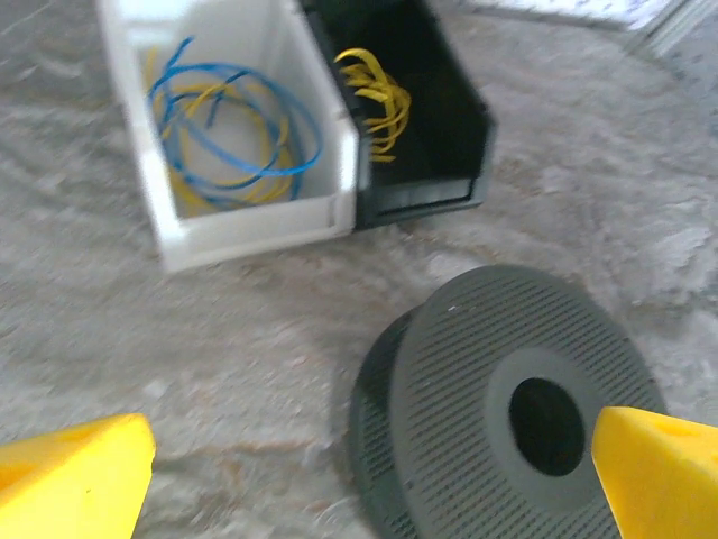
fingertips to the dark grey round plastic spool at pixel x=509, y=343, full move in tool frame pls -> 8.4 cm to the right / 8.1 cm down / 15.0 cm forward
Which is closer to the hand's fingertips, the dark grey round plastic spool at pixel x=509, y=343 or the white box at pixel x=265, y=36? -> the dark grey round plastic spool
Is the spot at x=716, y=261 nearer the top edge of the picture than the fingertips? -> yes
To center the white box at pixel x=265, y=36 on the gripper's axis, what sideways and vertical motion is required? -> 7.8 cm to the left / 8.8 cm up
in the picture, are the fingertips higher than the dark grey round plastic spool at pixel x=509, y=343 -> no
